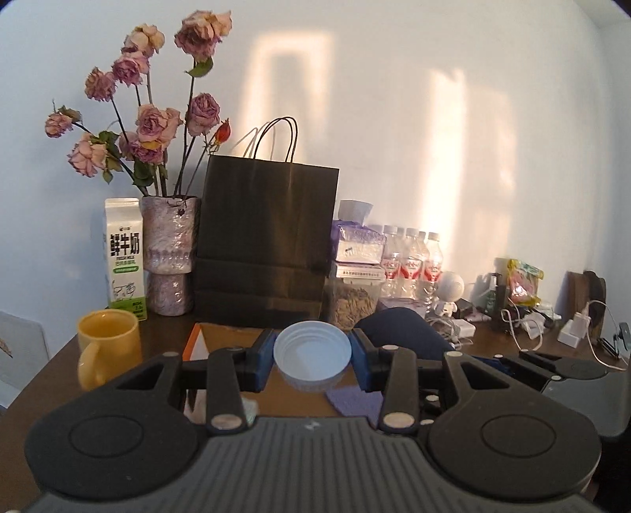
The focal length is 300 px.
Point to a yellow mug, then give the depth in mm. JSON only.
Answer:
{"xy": [108, 347], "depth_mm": 291}

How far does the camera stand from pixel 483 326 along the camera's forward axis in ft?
2.304

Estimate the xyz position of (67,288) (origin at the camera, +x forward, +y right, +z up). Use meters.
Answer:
(0.590, -0.671, -0.069)

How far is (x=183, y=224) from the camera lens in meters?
0.516

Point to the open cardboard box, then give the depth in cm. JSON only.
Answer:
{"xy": [236, 336], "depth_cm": 40.8}

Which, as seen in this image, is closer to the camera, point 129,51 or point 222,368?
point 222,368

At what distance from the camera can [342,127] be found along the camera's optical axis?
0.630m

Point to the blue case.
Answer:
(402,331)

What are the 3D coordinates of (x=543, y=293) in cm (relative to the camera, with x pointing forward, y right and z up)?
(87.2, 88.3, -11.4)

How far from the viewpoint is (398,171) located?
67.7cm

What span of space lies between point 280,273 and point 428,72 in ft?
2.141

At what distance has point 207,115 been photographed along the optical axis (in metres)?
0.408

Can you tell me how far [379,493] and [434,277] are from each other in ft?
2.380

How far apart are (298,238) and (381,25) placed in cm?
61.8

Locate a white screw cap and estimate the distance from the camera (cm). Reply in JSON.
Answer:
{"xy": [312, 361], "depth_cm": 13.0}

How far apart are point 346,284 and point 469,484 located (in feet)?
1.824

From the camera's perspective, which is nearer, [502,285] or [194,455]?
[194,455]

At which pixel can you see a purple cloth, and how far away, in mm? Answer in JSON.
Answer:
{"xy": [352, 400], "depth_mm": 367}

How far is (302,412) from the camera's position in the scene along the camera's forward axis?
0.343 metres

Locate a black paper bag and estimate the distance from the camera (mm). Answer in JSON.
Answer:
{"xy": [268, 240], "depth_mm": 554}

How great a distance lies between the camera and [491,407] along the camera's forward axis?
0.057 m

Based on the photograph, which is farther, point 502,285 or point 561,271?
point 561,271

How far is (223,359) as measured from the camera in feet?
0.301
